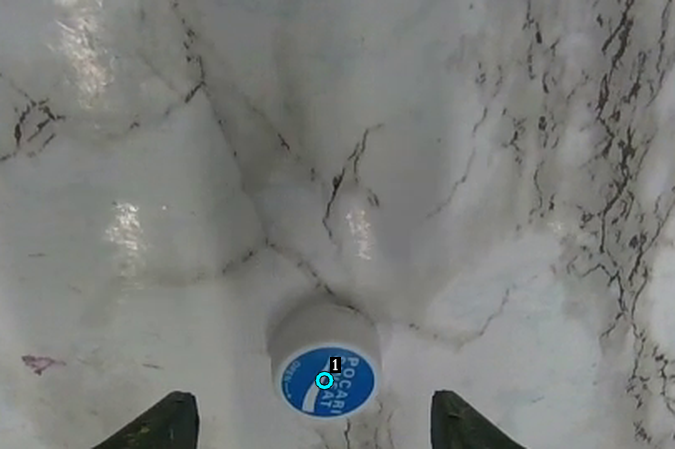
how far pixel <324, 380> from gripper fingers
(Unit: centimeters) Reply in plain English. Pixel <324, 380> is located 2.3 centimeters from the end effector's fingertips.
